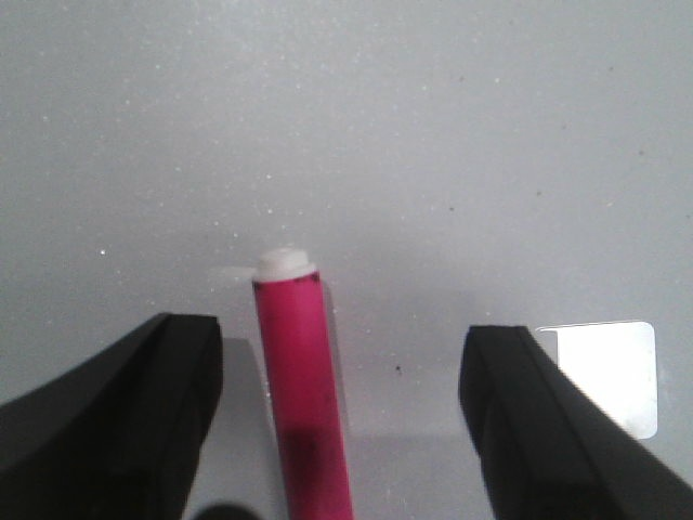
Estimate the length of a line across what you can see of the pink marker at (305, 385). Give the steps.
Actual size ≈ 1.5 cm
Edge pixels: (271, 390), (334, 381)
Apparent size = sqrt((334 - 271)^2 + (390 - 381)^2) = 64 px
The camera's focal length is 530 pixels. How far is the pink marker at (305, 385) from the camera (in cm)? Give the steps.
Distance from the camera = focal length * actual size / apparent size = 530 * 1.5 / 64 = 12.4 cm
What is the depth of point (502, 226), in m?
0.130
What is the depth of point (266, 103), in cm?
12.9
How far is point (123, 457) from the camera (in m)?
0.071
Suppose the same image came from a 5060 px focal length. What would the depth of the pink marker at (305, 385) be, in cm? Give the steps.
Distance from the camera = focal length * actual size / apparent size = 5060 * 1.5 / 64 = 118.6 cm
